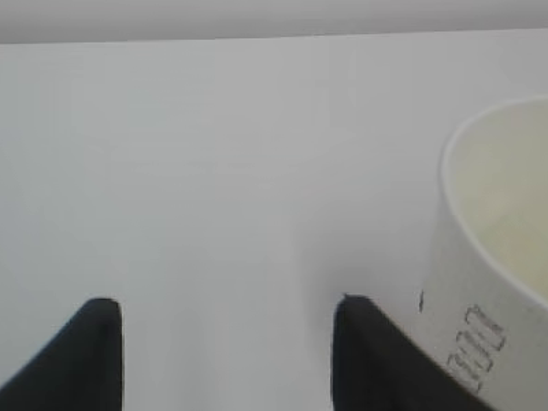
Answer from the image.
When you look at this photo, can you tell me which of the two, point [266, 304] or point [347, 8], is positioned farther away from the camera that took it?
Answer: point [347, 8]
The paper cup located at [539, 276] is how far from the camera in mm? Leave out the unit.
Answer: 262
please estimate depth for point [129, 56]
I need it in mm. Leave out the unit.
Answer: 410
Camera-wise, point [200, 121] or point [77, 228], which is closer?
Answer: point [77, 228]
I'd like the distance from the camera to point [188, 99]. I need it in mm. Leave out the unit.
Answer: 386
